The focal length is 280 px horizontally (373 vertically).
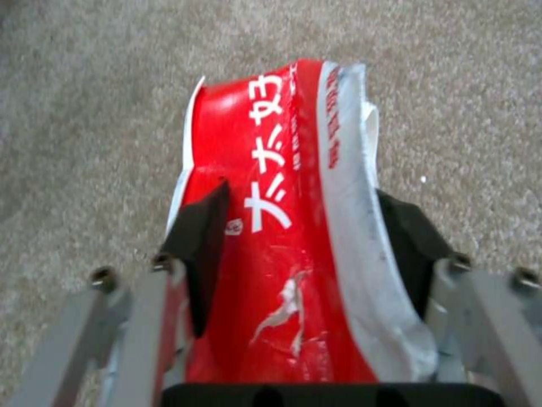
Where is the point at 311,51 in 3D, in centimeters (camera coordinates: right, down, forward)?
(2.9, -7.9, 19.0)

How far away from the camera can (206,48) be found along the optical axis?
0.190 metres

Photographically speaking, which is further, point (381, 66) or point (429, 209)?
point (381, 66)

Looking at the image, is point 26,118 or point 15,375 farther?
point 26,118

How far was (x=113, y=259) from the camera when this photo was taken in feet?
0.464

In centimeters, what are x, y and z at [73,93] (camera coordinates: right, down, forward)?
(-13.0, -5.3, 17.9)

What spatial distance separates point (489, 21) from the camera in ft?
0.646

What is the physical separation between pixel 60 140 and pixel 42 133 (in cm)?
1.3

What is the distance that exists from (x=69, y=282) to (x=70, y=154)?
0.061 m

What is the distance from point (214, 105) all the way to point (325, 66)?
5.7 cm

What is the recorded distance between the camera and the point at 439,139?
16.3 centimetres

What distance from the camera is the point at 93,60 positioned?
190 millimetres

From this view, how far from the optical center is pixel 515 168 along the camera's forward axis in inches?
5.95

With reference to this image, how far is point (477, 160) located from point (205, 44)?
180 mm

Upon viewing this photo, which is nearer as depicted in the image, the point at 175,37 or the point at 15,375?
the point at 15,375

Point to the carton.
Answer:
(283, 226)

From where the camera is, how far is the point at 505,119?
0.537 feet

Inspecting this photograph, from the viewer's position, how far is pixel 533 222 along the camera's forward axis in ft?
0.454
